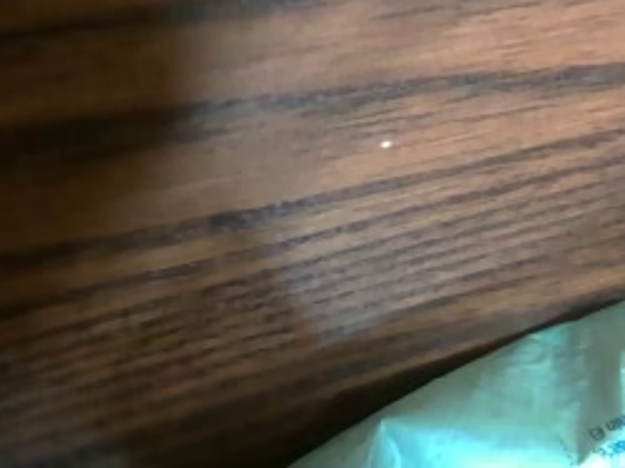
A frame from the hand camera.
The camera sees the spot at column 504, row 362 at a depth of 9.5 cm.
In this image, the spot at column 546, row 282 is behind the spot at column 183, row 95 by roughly 2.5 cm.
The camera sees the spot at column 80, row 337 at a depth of 7.6 cm.
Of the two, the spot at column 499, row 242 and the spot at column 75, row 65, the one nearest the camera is the spot at column 75, row 65.
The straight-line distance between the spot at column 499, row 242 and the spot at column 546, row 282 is 1.0 cm.
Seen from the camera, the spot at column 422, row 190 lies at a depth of 8.2 cm.
